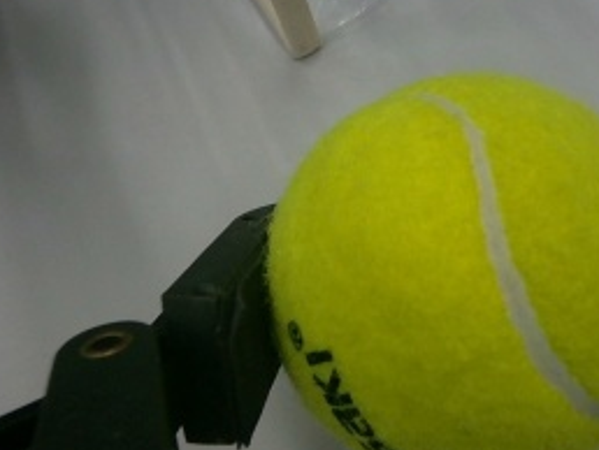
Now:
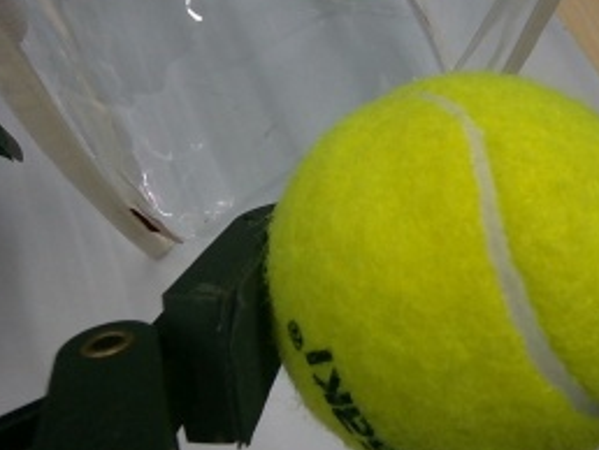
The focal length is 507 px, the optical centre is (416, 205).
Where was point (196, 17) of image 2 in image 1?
out of view
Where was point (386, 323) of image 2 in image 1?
moved
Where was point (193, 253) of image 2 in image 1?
[361, 51]
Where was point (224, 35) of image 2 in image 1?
out of view
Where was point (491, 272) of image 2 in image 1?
moved
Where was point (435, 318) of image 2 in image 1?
moved
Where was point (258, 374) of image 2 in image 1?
on the gripper
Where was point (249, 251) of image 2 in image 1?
on the gripper
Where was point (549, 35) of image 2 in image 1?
out of view
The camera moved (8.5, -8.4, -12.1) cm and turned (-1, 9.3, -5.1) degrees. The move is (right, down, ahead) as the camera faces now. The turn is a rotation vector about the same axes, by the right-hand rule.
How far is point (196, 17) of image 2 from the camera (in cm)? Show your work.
Same point in image 1: out of view, so can't triangulate
Depth by eye ≈ 34.9 cm
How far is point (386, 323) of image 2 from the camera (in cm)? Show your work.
Same point in image 1: it moved, so can't triangulate
Depth by eye ≈ 5.7 cm
